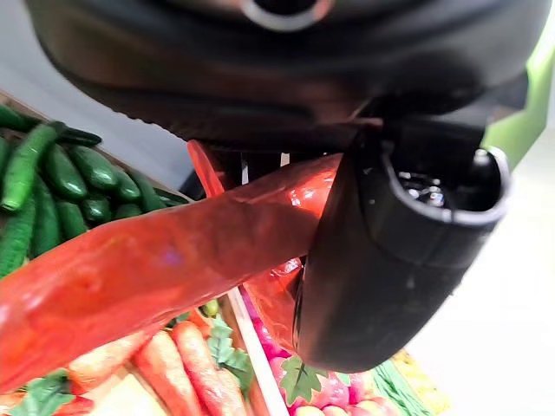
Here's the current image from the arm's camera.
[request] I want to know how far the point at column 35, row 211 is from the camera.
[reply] 0.332 m
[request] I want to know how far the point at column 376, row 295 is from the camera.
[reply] 0.067 m
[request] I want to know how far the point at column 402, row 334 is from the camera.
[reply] 0.075 m
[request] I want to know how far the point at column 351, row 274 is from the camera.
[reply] 0.066 m
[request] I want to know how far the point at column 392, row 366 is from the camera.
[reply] 0.731 m
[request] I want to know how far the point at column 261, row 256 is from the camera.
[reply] 0.081 m
